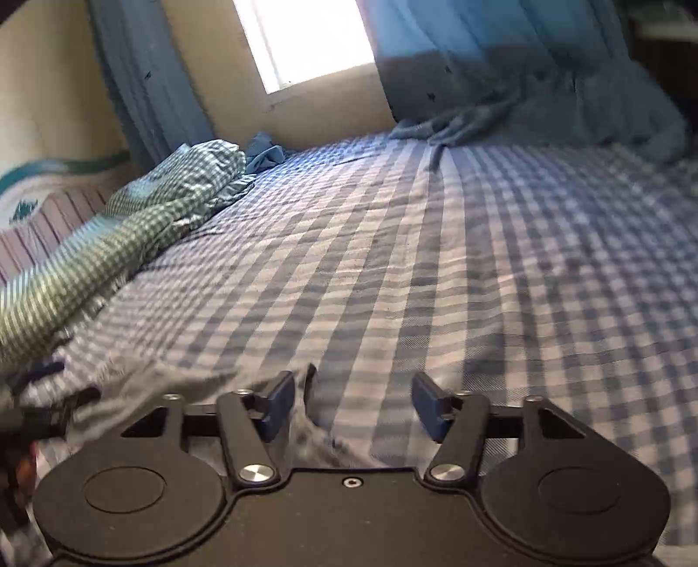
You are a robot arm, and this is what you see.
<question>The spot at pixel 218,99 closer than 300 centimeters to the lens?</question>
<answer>yes</answer>
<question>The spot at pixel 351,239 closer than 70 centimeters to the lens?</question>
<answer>yes</answer>
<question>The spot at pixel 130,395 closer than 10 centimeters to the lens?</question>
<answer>no</answer>
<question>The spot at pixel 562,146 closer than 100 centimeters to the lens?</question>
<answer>yes</answer>
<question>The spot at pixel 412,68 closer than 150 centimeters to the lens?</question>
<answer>yes</answer>
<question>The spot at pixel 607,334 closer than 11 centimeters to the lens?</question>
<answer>no</answer>
